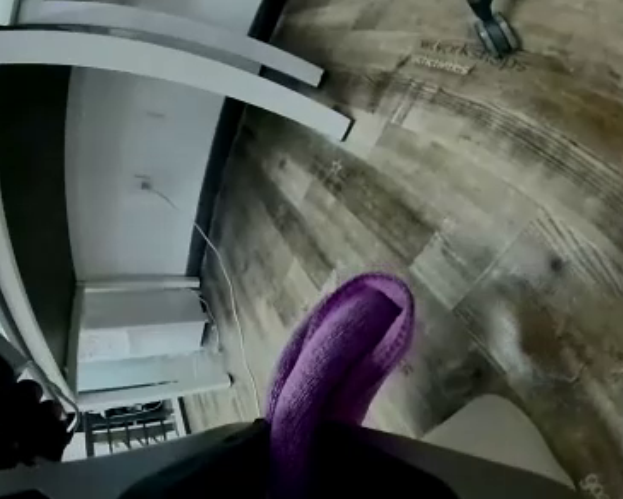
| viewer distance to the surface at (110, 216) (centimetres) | 104.8 |
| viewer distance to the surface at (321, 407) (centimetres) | 8.6 |
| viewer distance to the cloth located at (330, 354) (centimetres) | 9.5 |
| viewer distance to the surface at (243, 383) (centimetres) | 93.5 |
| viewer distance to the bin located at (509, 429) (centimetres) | 22.4 |
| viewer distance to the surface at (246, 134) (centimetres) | 106.2 |
